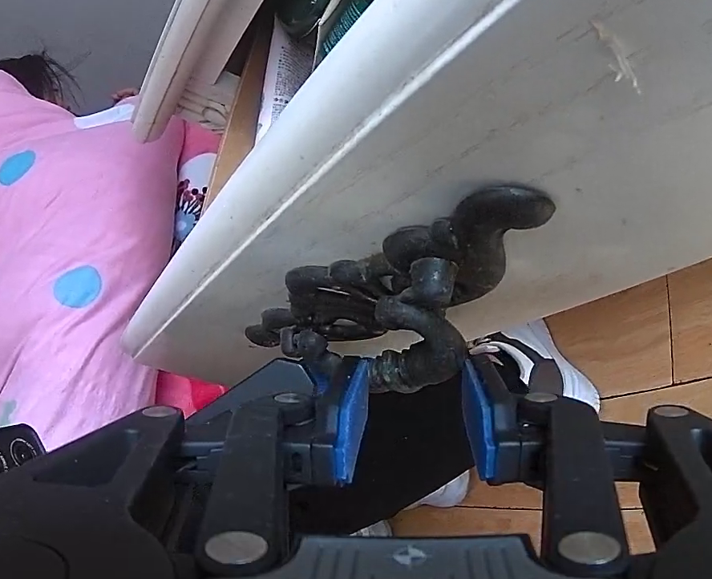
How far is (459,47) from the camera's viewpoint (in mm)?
94

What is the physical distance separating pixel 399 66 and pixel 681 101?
0.172 feet

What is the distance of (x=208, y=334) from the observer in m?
0.270

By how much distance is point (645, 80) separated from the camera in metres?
0.090

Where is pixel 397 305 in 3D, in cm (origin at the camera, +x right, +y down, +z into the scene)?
(1.0, 0.4, 14.2)

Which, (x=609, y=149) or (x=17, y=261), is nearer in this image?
(x=609, y=149)

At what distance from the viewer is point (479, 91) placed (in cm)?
10.2

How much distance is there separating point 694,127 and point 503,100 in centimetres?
3.8

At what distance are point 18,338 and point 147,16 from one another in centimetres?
164.0

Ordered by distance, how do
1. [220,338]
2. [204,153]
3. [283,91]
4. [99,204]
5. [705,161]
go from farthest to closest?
1. [204,153]
2. [99,204]
3. [283,91]
4. [220,338]
5. [705,161]

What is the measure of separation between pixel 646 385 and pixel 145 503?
0.726 metres

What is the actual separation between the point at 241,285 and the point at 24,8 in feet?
7.417

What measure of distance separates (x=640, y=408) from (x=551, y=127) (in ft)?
2.219

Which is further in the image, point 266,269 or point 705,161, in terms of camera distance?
point 266,269

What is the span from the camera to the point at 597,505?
0.066 m

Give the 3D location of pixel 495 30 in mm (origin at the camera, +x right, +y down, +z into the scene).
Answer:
(22, -41, 88)

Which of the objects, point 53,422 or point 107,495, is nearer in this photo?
point 107,495

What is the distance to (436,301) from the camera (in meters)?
0.139

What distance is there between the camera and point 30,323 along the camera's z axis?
1.963ft

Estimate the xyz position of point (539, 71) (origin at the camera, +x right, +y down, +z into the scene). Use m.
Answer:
(0.031, -0.037, 0.094)

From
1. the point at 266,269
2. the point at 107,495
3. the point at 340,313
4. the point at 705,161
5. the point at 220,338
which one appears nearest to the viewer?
the point at 107,495

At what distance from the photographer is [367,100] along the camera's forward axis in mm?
114

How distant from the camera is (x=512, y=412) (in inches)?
4.11
